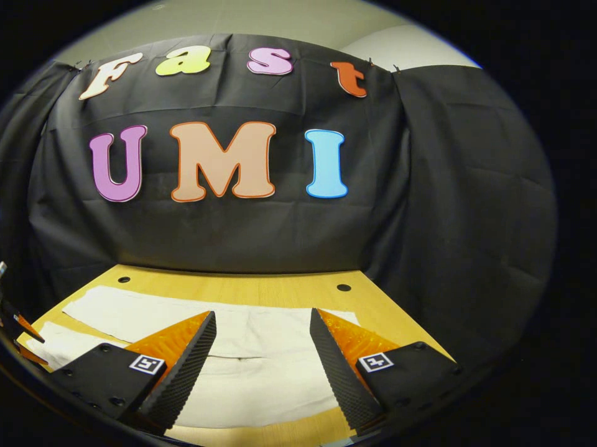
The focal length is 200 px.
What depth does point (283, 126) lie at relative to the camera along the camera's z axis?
0.640 metres

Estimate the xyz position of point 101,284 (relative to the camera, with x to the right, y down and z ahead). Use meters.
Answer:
(-0.733, 0.268, 0.439)

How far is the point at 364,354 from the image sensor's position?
0.083 m

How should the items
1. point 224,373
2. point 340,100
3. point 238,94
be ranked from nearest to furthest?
1. point 224,373
2. point 238,94
3. point 340,100

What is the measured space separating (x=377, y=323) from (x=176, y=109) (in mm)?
986

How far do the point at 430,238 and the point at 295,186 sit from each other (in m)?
0.655

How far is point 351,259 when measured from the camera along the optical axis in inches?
32.82

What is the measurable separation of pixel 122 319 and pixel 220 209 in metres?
0.521

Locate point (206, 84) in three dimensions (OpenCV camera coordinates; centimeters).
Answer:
(-29.9, -59.0, 49.9)

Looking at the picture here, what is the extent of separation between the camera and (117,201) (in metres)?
0.499

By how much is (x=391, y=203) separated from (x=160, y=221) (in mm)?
936

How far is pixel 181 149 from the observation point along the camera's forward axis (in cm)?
53.3

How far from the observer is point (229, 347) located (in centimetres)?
34.2

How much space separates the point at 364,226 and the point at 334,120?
0.508 metres

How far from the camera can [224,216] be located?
2.134 feet

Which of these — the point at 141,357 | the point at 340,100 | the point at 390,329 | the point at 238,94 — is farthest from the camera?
the point at 340,100

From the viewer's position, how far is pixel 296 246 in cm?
74.6

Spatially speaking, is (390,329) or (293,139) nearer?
(390,329)

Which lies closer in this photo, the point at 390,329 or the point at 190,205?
the point at 390,329

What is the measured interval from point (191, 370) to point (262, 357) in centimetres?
35.5

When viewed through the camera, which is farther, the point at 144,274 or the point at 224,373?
the point at 144,274

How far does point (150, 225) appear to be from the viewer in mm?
574

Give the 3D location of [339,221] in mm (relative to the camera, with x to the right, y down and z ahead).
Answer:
(160, -10, 770)
